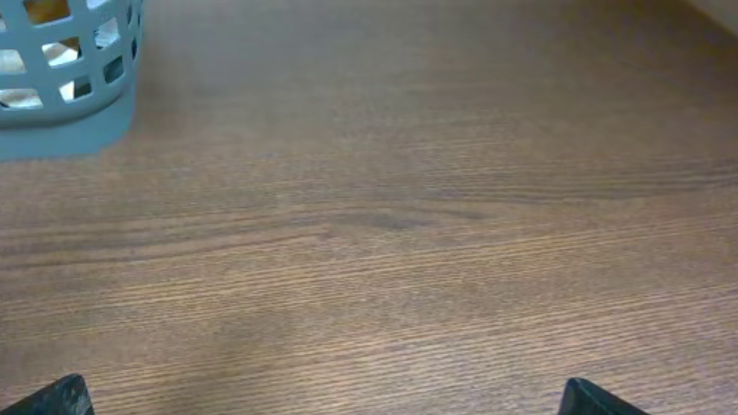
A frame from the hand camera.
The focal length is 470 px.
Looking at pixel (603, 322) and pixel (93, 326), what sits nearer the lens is pixel (93, 326).
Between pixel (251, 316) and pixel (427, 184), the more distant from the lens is pixel (427, 184).
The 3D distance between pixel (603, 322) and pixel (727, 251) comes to 0.115 meters.
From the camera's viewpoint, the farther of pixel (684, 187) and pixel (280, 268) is pixel (684, 187).
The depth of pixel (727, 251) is 0.312 meters.
